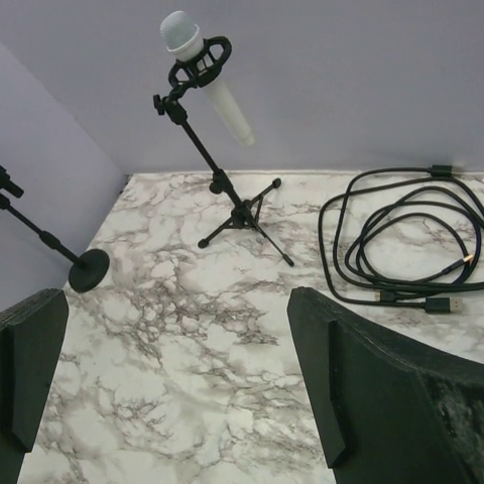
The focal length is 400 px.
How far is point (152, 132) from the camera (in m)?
0.871
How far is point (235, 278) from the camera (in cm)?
68.9
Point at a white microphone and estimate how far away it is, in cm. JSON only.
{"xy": [180, 32], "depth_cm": 50.8}
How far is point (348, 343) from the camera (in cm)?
9.3
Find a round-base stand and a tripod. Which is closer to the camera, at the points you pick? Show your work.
Round-base stand: at (86, 274), depth: about 88.6 cm
Tripod: at (243, 219), depth: about 67.8 cm
Compare the depths: 67.8 < 88.6
Closer: tripod
